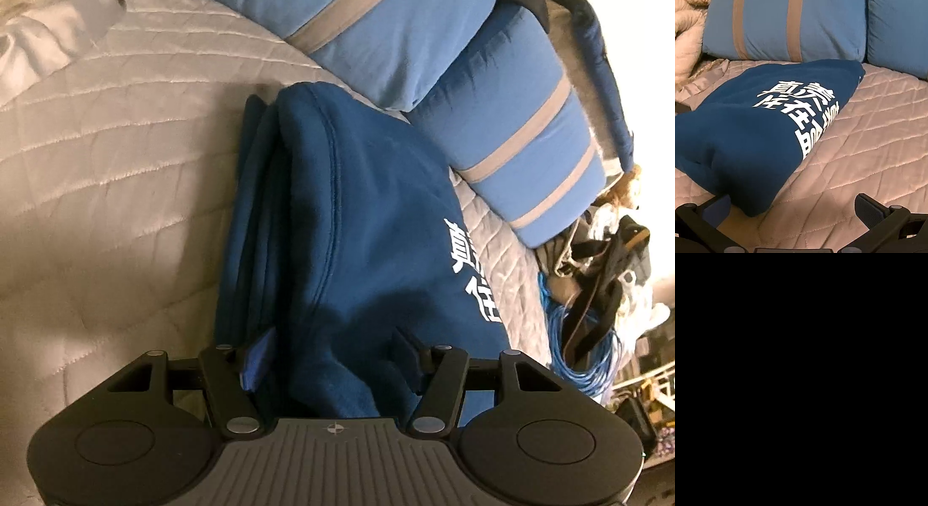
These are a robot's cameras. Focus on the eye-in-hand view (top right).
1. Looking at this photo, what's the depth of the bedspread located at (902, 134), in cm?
Around 27.6 centimetres.
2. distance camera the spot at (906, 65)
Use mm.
Around 409 millimetres.
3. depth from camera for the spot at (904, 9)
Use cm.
Around 34.6 centimetres.
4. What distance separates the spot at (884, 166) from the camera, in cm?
Around 23.1 centimetres.
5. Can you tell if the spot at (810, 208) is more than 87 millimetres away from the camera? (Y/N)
Y.
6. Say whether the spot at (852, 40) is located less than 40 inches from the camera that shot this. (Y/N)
Y.
